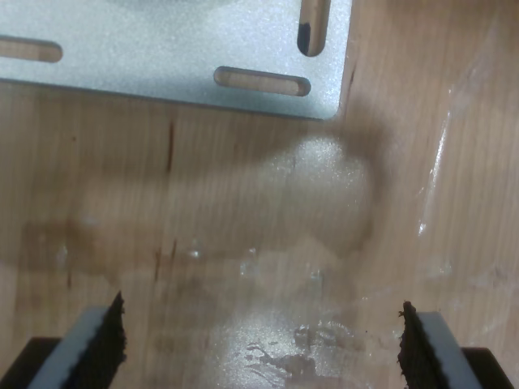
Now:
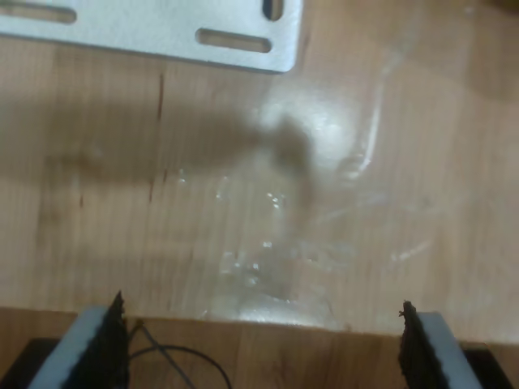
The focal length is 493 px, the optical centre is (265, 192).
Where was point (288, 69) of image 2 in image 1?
[330, 115]
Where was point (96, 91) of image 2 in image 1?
[89, 144]
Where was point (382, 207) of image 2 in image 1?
[444, 283]
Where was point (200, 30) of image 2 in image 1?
[220, 69]
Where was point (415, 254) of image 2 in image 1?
[484, 340]
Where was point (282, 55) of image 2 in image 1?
[323, 99]
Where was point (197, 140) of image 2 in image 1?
[214, 203]
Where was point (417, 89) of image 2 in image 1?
[489, 137]
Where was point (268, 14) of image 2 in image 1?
[303, 49]
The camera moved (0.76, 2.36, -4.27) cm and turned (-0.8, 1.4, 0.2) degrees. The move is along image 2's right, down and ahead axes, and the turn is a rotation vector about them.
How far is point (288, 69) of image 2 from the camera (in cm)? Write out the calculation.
Same point in image 1: (330, 115)
Lens distortion: small
Without the rotation = (330, 115) rotated by (0.8, -1.4, -0.2) degrees = (318, 108)
Disparity in y = 108 - 69 = 39 px
Pixels from centre = 108 - 192 = -84 px
Depth = (focal length * move down - pixels from centre * move ahead) / disparity = (493 * 2.36 - (-84) * (-4.27)) / 39 = (1163.48 - 358.68) / 39 = 804.8 / 39 = 20.6 cm
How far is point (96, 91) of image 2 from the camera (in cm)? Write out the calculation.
Same point in image 1: (89, 144)
Lens distortion: small
Without the rotation = (89, 144) rotated by (0.8, -1.4, -0.2) degrees = (75, 137)
Disparity in y = 137 - 91 = 46 px
Pixels from centre = 137 - 192 = -55 px
Depth = (focal length * move down - pixels from centre * move ahead) / disparity = (493 * 2.36 - (-55) * (-4.27)) / 46 = (1163.48 - 234.85) / 46 = 928.63 / 46 = 20.2 cm
